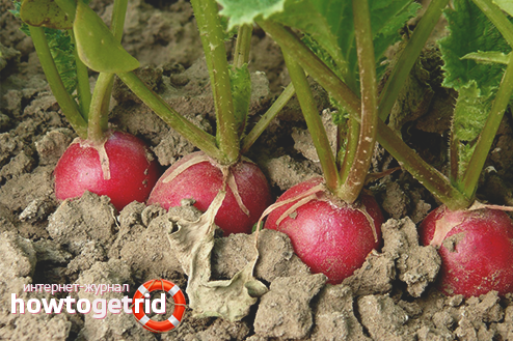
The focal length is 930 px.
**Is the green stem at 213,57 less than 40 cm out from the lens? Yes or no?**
yes

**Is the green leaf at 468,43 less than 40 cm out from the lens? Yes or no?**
yes

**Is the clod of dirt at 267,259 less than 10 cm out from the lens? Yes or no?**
no

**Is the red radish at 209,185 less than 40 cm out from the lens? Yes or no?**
yes

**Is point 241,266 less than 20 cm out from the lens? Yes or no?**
no

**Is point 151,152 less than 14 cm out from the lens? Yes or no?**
no

